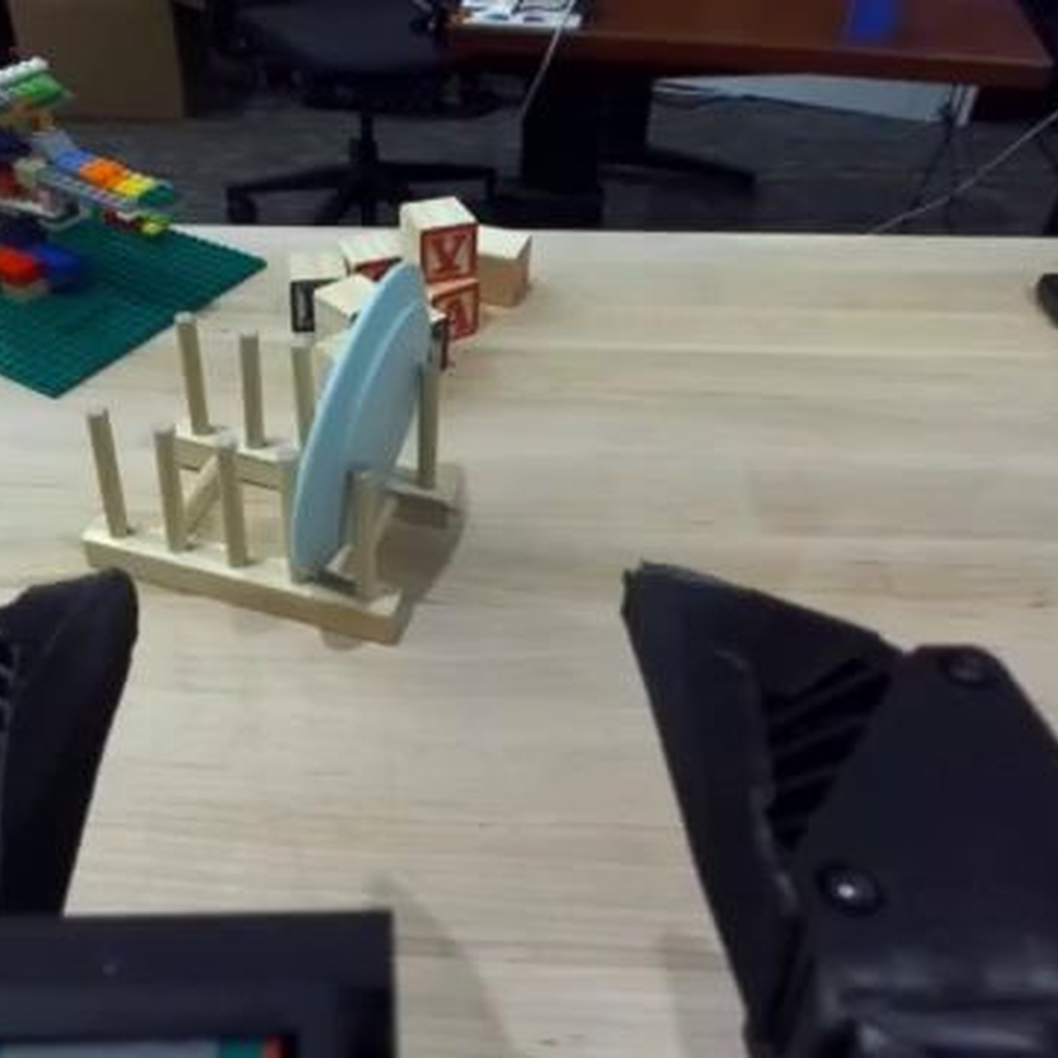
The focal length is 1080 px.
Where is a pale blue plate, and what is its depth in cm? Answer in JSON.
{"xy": [371, 395], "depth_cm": 34.1}
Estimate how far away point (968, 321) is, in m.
0.552
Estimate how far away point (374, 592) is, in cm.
38.3
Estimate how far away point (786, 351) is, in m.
0.531
